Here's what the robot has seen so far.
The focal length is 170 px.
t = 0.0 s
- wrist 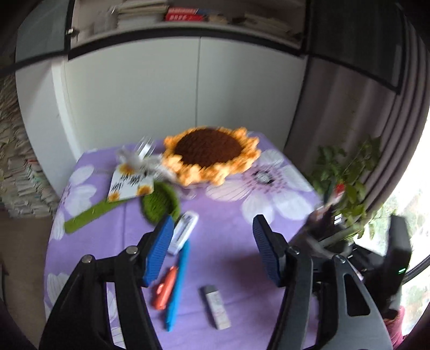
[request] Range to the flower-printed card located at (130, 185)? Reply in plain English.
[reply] The depth of the flower-printed card located at (130, 185) is 26.7 cm.
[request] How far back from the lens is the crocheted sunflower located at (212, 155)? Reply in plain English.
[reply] The picture puts the crocheted sunflower located at (212, 155) at a depth of 29.5 cm.
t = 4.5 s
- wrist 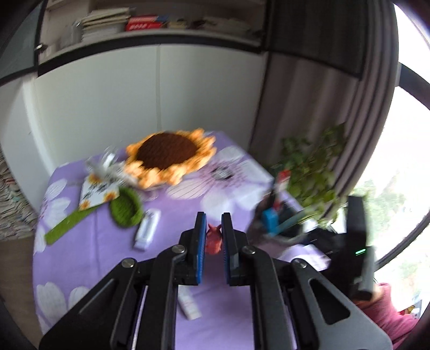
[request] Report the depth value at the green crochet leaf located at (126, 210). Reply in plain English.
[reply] From where the picture was taken, the green crochet leaf located at (126, 210) is about 26.2 cm away.
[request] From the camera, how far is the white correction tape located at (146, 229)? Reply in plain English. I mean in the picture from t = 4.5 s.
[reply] The distance between the lens and the white correction tape located at (146, 229) is 24.3 cm.
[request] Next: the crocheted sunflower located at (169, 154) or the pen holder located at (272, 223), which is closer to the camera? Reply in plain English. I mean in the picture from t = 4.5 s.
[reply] Comparing the crocheted sunflower located at (169, 154) and the pen holder located at (272, 223), the smaller distance from the camera belongs to the pen holder.
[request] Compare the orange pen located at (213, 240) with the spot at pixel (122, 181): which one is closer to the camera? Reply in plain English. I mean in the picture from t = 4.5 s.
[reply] Measured from the camera, the closer of the orange pen located at (213, 240) and the spot at pixel (122, 181) is the orange pen located at (213, 240).
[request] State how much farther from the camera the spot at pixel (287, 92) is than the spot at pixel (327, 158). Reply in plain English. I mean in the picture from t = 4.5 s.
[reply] The additional distance from the camera to the spot at pixel (287, 92), beyond the spot at pixel (327, 158), is 11.5 cm.
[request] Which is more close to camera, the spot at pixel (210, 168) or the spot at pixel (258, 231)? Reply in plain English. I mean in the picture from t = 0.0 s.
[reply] In the comparison between the spot at pixel (210, 168) and the spot at pixel (258, 231), the closer to the camera is the spot at pixel (258, 231).
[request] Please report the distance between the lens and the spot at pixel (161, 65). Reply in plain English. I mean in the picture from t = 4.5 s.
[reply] From the look of it, the spot at pixel (161, 65) is 49.8 cm from the camera.
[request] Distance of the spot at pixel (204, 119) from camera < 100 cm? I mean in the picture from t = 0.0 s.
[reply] Yep
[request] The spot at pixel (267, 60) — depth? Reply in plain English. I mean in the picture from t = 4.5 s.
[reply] The depth at the spot at pixel (267, 60) is 69.7 cm.
